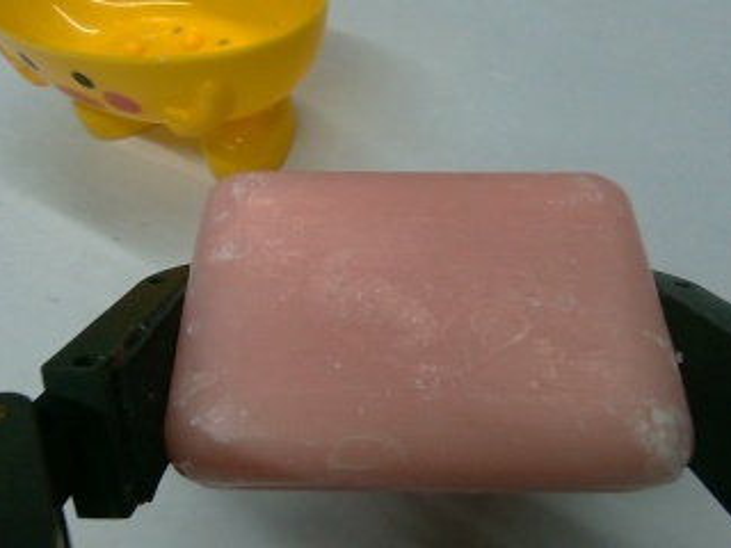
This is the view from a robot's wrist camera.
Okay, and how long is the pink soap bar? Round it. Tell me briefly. About 3 inches, I think.
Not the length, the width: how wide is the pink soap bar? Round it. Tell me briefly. About 2 inches.
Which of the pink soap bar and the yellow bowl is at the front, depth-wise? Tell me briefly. The pink soap bar, I think.
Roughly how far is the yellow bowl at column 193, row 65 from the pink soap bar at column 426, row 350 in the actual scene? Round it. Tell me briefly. 4 inches
